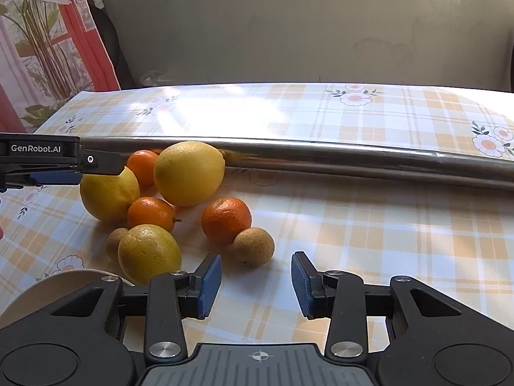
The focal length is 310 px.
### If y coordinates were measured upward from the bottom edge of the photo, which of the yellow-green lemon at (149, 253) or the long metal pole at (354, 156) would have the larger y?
The long metal pole

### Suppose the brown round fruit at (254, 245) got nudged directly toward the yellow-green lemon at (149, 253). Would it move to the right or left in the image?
Left

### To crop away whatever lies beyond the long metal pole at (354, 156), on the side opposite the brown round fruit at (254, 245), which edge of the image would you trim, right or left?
Right

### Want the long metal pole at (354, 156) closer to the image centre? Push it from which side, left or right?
Right

